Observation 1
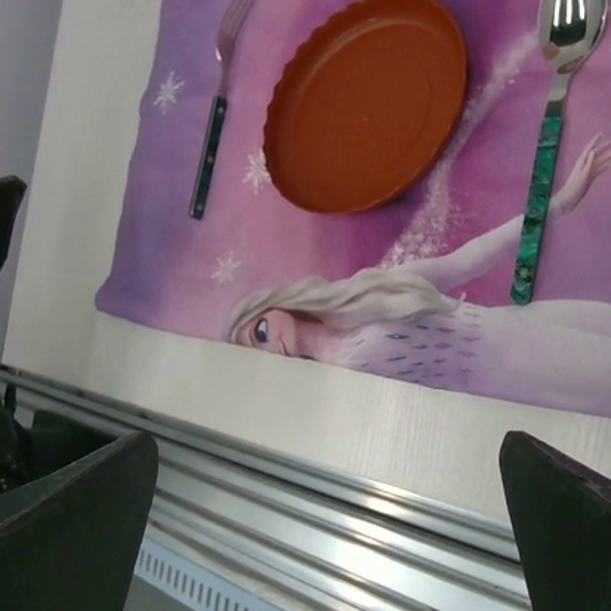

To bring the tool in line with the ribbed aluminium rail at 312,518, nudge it left.
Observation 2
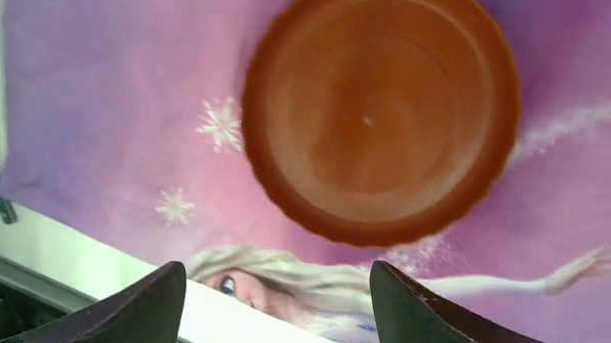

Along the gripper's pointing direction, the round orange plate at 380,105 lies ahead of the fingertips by 14.3 cm.
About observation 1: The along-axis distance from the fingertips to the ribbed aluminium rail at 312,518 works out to 11.3 cm.
